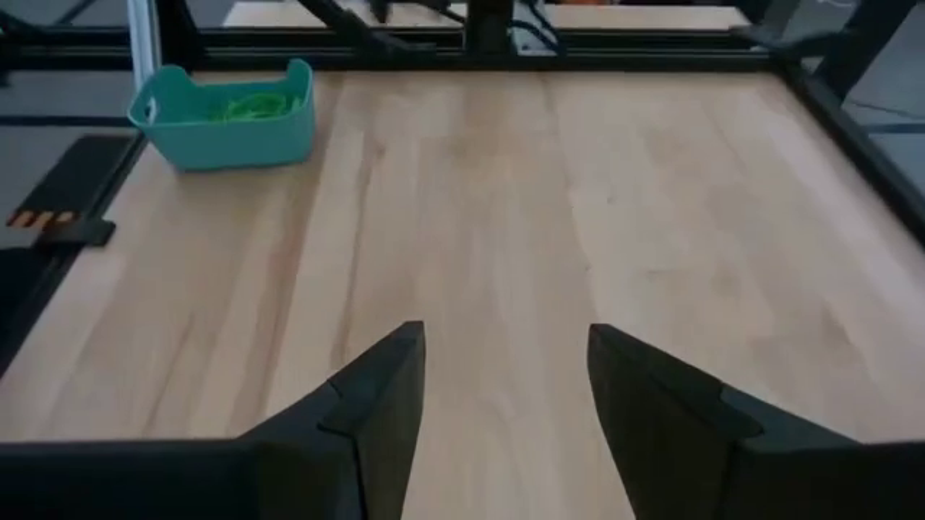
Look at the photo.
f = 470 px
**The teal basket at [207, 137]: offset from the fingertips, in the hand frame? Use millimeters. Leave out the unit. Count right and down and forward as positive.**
(-236, -15, +323)

